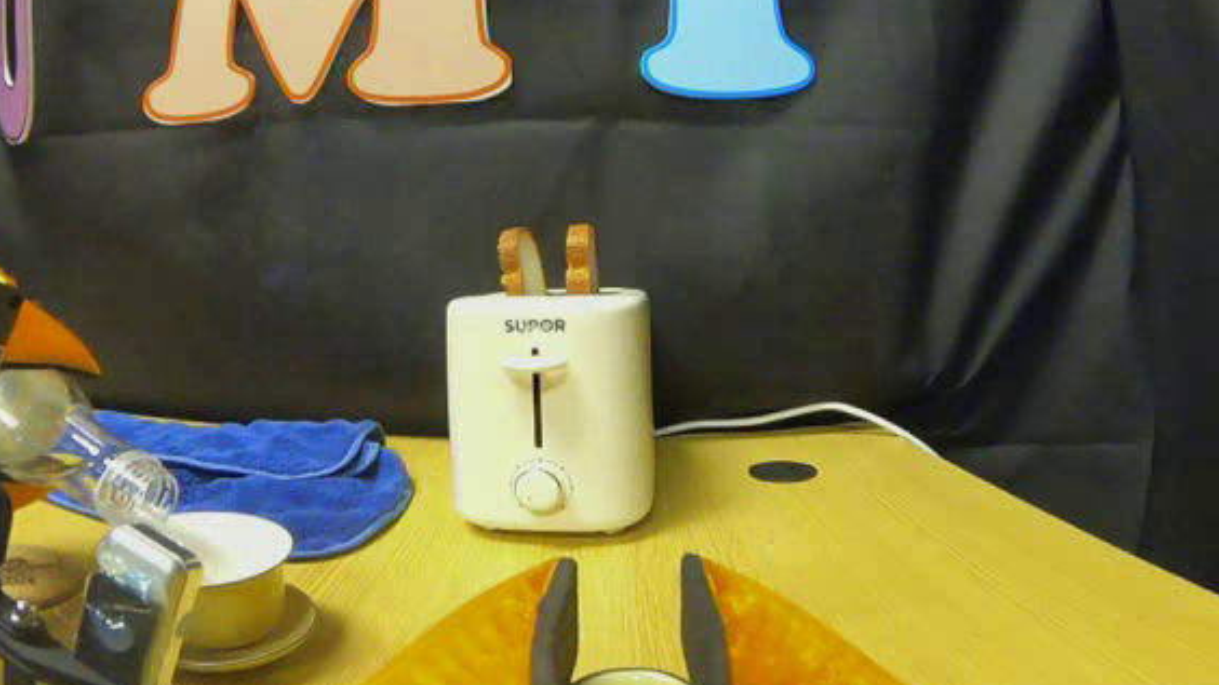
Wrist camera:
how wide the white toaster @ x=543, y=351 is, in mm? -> Approximately 134 mm.
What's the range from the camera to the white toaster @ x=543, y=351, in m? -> About 0.420 m from the camera.
